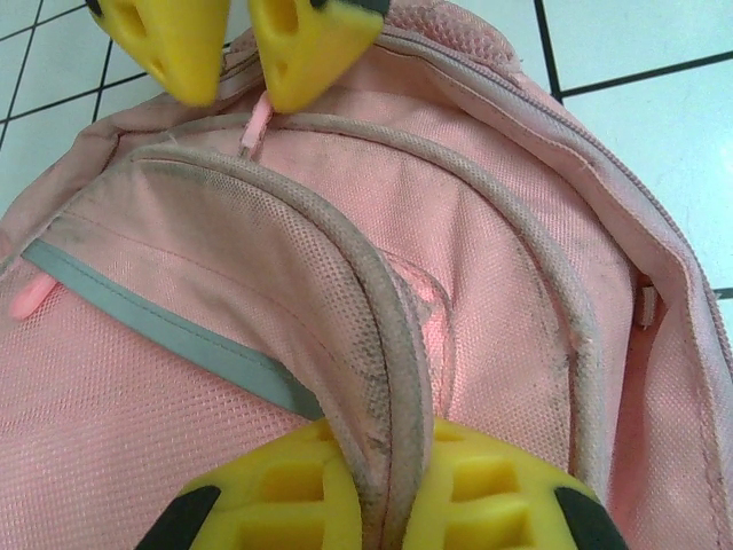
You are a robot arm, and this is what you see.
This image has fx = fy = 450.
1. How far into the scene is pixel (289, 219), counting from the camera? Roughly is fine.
10 cm
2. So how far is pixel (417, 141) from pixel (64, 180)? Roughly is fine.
16 cm
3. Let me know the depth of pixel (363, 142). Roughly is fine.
13 cm
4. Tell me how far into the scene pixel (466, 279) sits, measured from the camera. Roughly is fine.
10 cm
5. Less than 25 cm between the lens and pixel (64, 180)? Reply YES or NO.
YES
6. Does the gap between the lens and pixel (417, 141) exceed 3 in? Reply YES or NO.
YES
